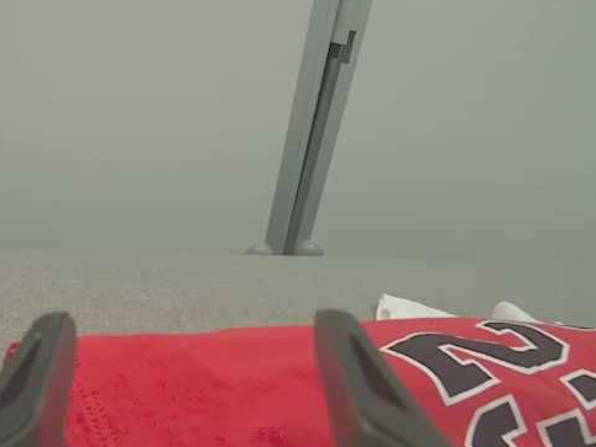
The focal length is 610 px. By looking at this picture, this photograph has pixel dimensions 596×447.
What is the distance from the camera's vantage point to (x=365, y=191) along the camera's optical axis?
31.88 inches

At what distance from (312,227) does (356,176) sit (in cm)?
8.5

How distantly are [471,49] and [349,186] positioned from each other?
0.21 metres

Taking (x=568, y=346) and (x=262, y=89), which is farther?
(x=262, y=89)

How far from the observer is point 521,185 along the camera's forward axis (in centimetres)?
88.4

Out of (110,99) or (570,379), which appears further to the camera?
(110,99)

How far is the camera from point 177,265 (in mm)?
416

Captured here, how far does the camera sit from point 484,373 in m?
0.26

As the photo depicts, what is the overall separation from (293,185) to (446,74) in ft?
0.73

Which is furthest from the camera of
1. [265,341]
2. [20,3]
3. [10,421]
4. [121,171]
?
[121,171]

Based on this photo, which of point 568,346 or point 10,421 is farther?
point 568,346

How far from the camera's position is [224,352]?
24.7 cm

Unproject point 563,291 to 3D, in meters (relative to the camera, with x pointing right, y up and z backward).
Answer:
(0.200, -0.052, -0.503)

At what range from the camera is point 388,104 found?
0.76 metres

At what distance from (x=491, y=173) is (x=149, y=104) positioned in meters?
0.47

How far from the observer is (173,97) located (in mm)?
656

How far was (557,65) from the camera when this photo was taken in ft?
2.67

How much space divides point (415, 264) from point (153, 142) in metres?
0.33

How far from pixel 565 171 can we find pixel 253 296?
2.141 ft

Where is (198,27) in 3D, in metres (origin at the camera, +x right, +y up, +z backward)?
(-0.105, 0.204, -0.633)

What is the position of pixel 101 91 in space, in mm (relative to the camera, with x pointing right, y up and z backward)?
(-208, 139, -626)

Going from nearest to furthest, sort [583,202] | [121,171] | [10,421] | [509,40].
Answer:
[10,421] < [121,171] < [509,40] < [583,202]

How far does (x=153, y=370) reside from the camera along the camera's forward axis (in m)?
0.23
